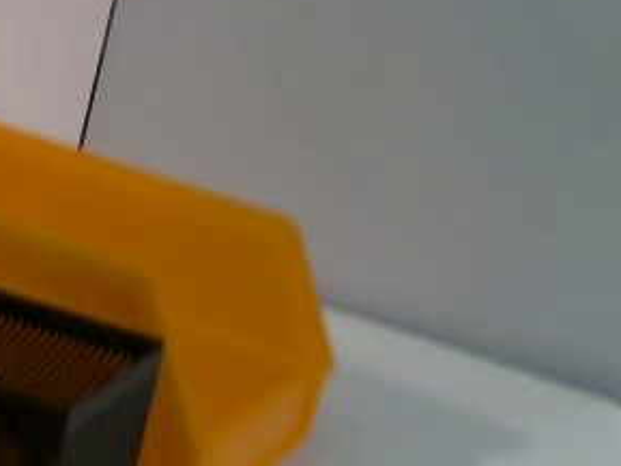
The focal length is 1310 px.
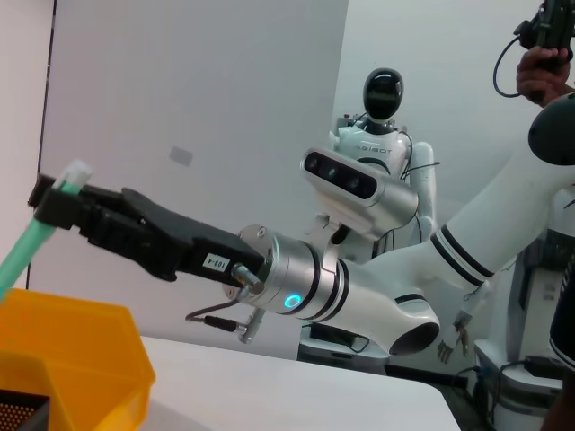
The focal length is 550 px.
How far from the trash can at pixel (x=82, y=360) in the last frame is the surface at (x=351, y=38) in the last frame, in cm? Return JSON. {"answer_cm": 241.1}
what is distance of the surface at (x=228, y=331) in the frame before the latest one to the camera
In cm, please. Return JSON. {"answer_cm": 60.1}
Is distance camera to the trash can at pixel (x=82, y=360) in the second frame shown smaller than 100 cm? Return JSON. {"answer": true}
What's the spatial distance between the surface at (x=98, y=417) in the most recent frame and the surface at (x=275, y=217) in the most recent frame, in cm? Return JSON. {"answer_cm": 37.7}
